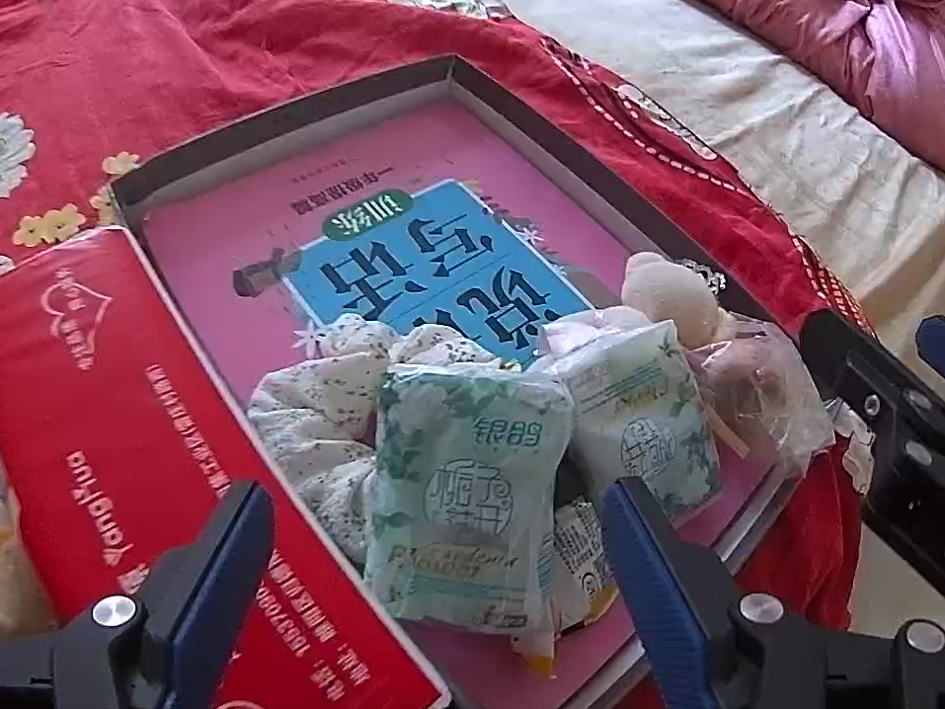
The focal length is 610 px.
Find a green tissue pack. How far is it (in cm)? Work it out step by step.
Location: (464, 490)
Edges: (370, 499), (552, 515)
Size in the image = sqrt((552 - 370)^2 + (515 - 499)^2) = 183 px
Real size ≈ 5.2 cm
Distance = focal length * real size / size in the image = 610 * 5.2 / 183 = 17.3 cm
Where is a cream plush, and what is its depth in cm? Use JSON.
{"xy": [662, 287], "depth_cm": 25.8}
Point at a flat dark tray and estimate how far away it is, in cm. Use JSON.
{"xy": [291, 115], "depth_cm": 30.9}
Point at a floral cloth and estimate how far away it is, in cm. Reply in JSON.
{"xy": [321, 421], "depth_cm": 21.3}
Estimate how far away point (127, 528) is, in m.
0.128
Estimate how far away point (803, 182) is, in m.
0.402
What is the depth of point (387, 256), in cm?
29.2
